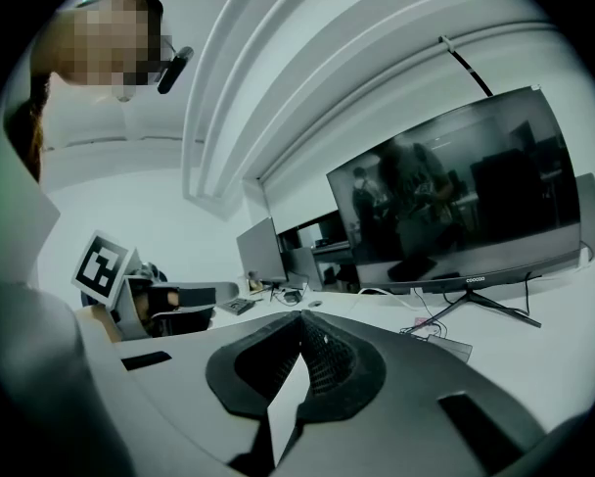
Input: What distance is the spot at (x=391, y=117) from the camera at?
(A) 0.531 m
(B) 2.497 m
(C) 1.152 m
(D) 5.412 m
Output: (A) 0.531 m
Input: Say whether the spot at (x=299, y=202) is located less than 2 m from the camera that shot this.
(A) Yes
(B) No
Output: (A) Yes
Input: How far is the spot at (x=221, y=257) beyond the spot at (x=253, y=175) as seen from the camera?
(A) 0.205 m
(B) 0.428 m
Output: (B) 0.428 m
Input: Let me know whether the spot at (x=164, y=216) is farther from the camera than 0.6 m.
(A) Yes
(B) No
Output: (A) Yes
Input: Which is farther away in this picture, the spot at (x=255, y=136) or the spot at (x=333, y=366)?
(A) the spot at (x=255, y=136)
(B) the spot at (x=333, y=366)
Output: (A) the spot at (x=255, y=136)
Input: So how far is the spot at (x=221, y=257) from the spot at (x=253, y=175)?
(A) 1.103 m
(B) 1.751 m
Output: (A) 1.103 m
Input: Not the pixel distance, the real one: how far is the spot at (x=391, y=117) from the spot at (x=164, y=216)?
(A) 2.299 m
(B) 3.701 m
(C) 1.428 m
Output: (A) 2.299 m
